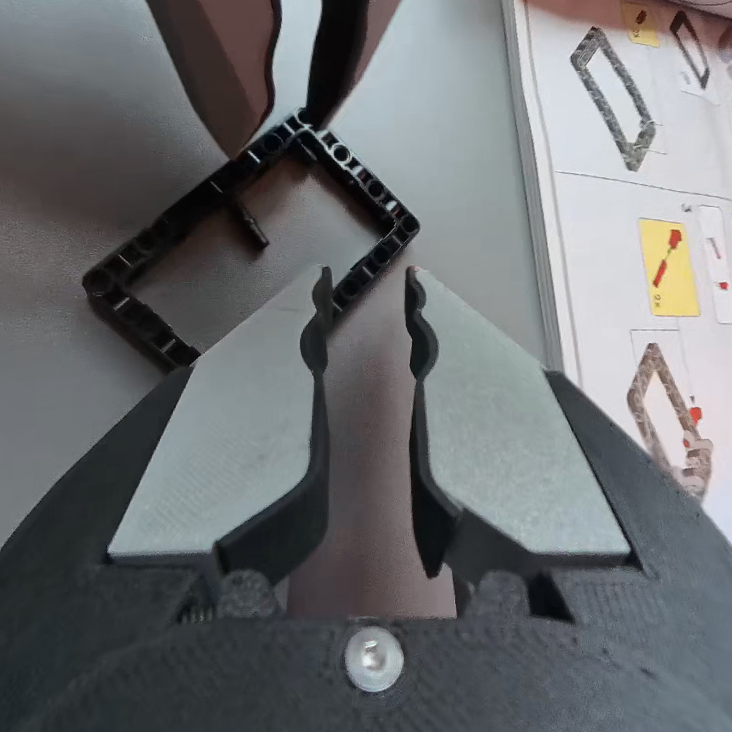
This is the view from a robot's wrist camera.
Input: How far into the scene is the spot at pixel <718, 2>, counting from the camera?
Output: It's about 221mm away.
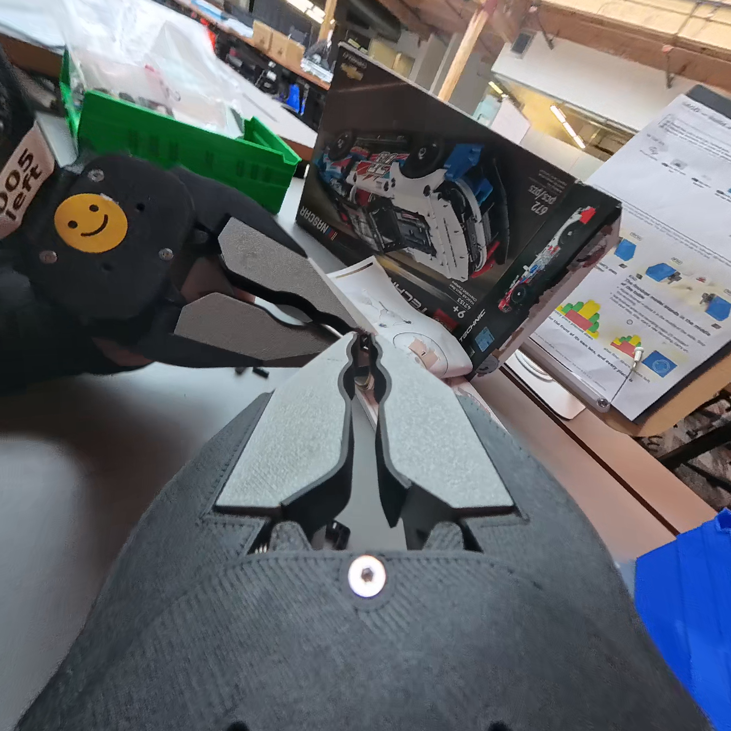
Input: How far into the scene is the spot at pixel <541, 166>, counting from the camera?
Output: It's about 343mm away.
